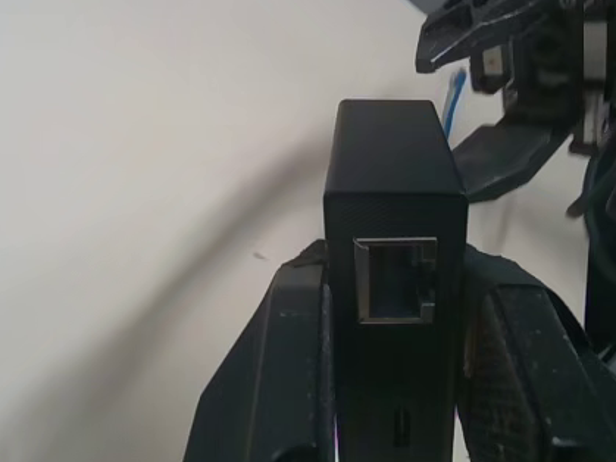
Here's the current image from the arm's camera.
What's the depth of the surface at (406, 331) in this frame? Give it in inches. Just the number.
3.3
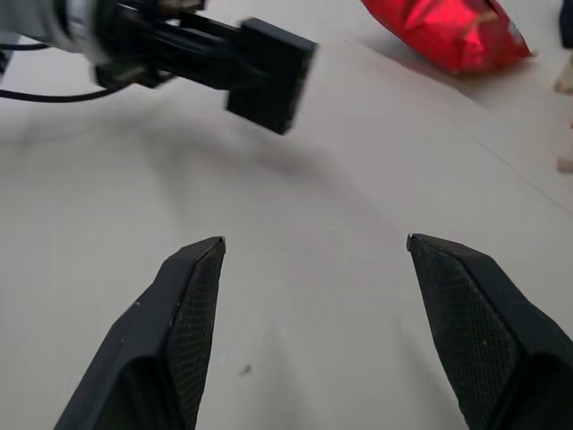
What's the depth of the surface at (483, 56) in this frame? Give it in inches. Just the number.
12.5
